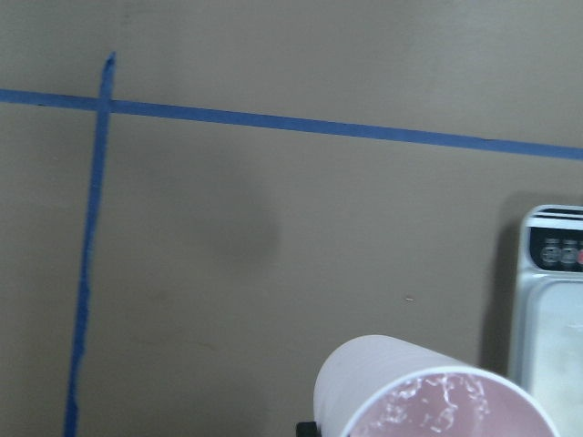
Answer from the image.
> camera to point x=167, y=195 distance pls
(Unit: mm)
332 mm
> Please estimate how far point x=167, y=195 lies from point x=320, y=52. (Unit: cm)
16.6 cm
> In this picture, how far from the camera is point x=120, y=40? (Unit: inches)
12.9 in
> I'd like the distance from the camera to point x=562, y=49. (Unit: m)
0.348 m
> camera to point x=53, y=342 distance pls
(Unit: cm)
32.9 cm
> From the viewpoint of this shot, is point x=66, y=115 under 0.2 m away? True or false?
False
